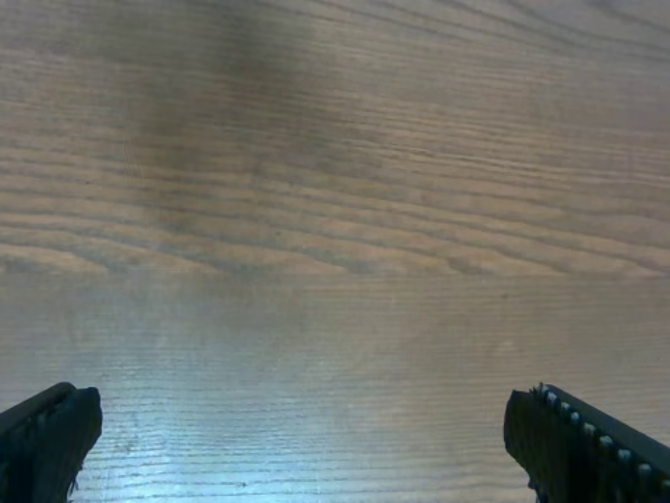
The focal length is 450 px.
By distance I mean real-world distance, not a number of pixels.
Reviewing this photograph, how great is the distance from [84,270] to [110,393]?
79mm

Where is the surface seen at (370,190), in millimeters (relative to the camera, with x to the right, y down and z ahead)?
(26, -45, 336)

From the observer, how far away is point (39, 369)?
0.264m

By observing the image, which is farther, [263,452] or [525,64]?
[525,64]

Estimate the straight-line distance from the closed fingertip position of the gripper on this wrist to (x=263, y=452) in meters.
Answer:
0.229

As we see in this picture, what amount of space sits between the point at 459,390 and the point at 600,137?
0.249m

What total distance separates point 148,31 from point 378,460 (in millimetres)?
337

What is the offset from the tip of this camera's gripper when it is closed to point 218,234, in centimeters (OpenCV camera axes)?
(-7.2, -4.6, 20.7)

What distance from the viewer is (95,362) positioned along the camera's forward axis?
0.897 feet

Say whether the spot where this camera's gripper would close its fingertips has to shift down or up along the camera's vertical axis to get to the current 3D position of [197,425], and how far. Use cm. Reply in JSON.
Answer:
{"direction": "down", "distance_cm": 7.9}

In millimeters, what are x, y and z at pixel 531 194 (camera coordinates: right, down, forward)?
(158, -46, 375)

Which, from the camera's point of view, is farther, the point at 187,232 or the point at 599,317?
the point at 599,317

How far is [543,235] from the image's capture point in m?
0.375

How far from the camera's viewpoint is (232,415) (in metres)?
0.294

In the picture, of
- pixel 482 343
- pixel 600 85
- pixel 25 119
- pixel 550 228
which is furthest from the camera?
pixel 600 85

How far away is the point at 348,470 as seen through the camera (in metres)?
0.312

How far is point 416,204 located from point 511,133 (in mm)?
106

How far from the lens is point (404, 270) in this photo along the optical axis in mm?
338

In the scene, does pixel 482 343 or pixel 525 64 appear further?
pixel 525 64

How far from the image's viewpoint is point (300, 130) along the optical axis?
32.6 centimetres

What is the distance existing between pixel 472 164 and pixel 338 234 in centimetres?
12.5

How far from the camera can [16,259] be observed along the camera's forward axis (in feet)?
0.872

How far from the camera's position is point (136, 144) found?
11.51 inches

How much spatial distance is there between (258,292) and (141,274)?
0.077 meters

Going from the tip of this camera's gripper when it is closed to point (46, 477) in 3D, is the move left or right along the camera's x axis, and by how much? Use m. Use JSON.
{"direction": "left", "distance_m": 0.046}

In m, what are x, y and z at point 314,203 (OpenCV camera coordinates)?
(-0.015, -0.034, 0.324)

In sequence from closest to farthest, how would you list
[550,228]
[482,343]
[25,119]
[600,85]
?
1. [25,119]
2. [482,343]
3. [550,228]
4. [600,85]
